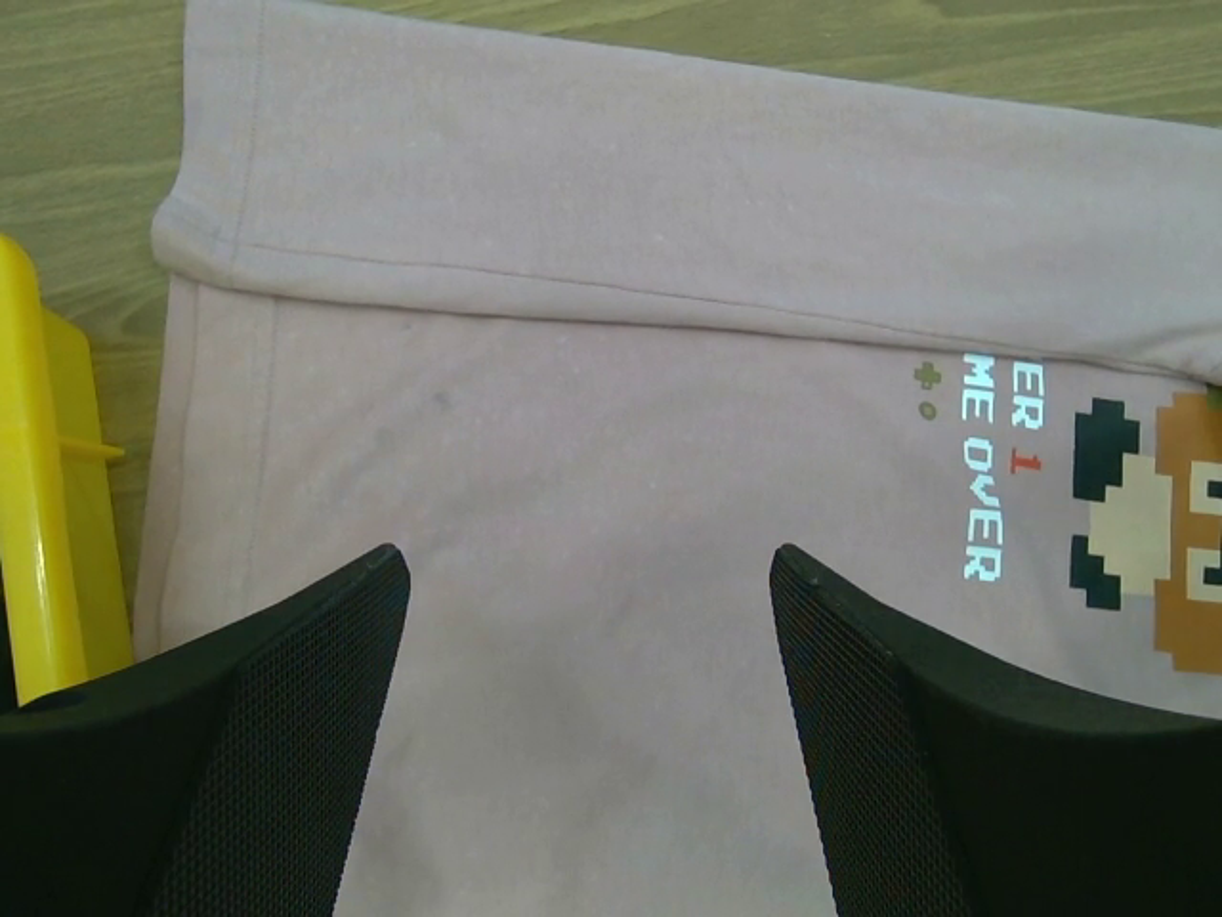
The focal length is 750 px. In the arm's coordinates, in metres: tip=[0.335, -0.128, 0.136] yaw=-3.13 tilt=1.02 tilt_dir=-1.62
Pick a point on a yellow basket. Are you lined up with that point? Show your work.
Yellow basket: pixel (69, 635)
Going straight down, the gripper lands at: (564, 567)
Error right in the picture ≈ -0.132 m
Error up in the picture ≈ -0.018 m
Picture right, in the arm's axes = (cos(yaw), sin(yaw)) = (cos(-3.13), sin(-3.13)) = (-1.000, -0.012)
Picture up, in the arm's axes = (-sin(yaw), cos(yaw)) = (0.012, -1.000)
Move = error right · picture right + error up · picture up = -0.132 · (-1.000, -0.012) + (-0.018) · (0.012, -1.000) = (0.132, 0.020) m
Target = tip + move = (0.335, -0.128) + (0.132, 0.020) = (0.467, -0.108) m
Distance to move = √(0.132² + 0.020²) = 0.134 m
Lined up (within 0.02 m)? 0.134 ≥ 0.02, so no
